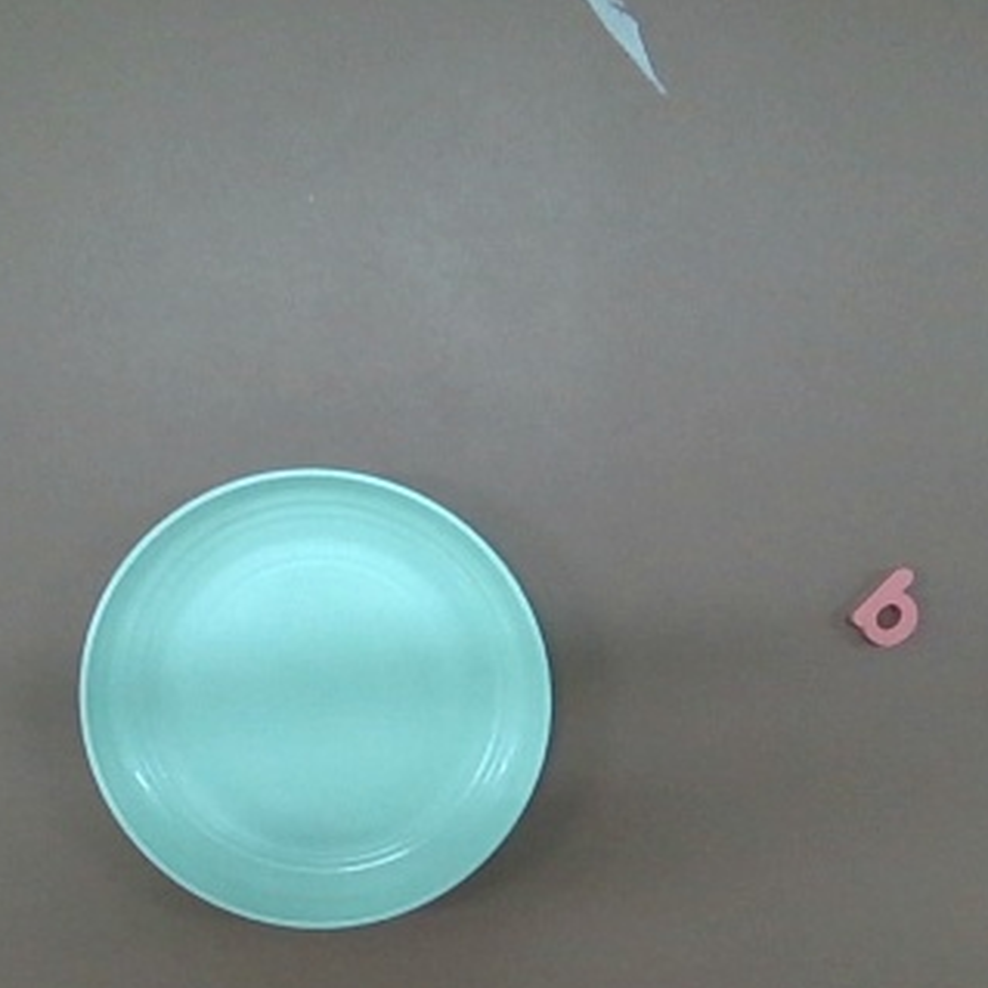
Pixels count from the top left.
**Ignore everything else; how wide is the green plate at 317,695? No need to be exact.**
It measures about 20 cm.

